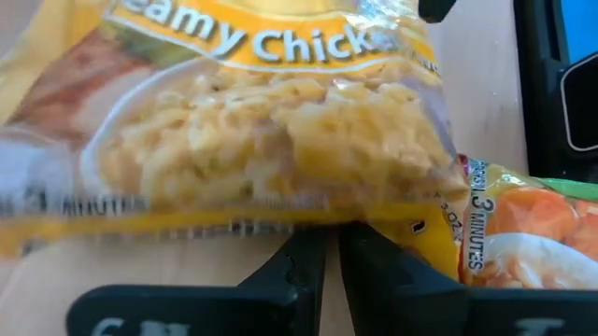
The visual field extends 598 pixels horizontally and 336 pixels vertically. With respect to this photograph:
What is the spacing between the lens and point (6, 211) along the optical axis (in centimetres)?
6.7

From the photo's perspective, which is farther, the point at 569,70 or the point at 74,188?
the point at 569,70

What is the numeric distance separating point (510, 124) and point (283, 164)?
13.4 centimetres

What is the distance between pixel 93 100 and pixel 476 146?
0.148 m

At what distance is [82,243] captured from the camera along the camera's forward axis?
0.096 m

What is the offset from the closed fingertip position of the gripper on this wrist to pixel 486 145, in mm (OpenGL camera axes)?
(77, 31, -32)

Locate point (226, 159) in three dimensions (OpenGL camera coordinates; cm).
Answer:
(-1.7, 0.3, -6.9)

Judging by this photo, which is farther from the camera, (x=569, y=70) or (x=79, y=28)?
(x=569, y=70)

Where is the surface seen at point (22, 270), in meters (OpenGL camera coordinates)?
(-0.084, -0.030, -0.091)

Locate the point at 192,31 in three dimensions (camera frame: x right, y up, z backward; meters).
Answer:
(-0.029, 0.037, -0.079)

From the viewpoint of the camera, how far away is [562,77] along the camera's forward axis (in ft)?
0.476

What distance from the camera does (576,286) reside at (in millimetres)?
76

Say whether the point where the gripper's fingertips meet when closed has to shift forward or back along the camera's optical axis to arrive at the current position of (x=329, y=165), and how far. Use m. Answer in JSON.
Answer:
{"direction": "back", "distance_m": 0.037}

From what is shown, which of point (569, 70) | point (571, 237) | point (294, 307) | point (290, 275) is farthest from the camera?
point (569, 70)

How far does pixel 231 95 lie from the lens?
0.242 ft

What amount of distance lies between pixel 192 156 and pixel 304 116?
0.090ft

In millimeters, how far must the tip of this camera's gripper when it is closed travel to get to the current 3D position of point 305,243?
32

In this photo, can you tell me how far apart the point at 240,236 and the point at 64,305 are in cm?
5.6

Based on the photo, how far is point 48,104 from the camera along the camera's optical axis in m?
0.072

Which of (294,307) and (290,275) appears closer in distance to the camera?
(294,307)

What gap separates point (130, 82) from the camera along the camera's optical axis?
74 mm

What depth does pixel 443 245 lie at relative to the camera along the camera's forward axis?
0.290 feet

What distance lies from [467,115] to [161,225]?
0.458 ft

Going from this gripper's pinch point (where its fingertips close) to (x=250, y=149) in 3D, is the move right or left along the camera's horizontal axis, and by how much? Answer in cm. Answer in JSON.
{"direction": "left", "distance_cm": 2.2}

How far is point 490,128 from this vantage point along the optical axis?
145mm

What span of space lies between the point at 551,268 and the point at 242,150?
8.7cm

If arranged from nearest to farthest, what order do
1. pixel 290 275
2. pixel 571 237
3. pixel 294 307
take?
1. pixel 294 307
2. pixel 290 275
3. pixel 571 237
